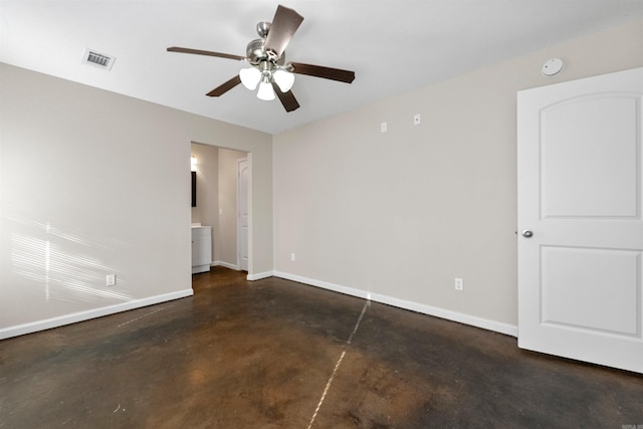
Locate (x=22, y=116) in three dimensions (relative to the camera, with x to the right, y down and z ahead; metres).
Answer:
(-2.76, -0.91, 2.51)

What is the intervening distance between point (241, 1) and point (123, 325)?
10.1 ft

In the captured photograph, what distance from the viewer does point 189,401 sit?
5.39ft

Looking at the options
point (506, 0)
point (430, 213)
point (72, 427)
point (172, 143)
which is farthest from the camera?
point (172, 143)

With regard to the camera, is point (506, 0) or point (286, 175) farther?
point (286, 175)

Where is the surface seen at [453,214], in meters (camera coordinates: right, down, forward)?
(1.36, 0.00, 2.79)

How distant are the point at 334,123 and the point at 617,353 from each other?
3529 mm

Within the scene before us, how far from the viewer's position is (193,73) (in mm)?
2623

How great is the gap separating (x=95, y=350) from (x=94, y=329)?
0.54 metres

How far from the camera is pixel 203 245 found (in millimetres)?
5062

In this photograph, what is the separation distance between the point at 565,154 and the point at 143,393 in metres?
3.41

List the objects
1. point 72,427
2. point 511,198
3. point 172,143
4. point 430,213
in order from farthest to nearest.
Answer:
point 172,143 → point 430,213 → point 511,198 → point 72,427

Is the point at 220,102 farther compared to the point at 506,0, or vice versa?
the point at 220,102

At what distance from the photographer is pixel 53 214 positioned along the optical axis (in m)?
2.68

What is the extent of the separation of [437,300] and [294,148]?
9.79 ft

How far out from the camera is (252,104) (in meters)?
3.40

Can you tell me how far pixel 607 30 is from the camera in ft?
6.75

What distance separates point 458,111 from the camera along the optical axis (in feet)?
9.02

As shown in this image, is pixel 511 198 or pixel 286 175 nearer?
pixel 511 198

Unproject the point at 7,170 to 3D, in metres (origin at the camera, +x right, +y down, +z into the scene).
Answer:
(-2.82, -0.40, 2.45)

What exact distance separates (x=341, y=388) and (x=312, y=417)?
30cm

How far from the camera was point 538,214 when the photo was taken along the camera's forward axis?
2.18 m

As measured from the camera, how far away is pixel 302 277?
4281 millimetres
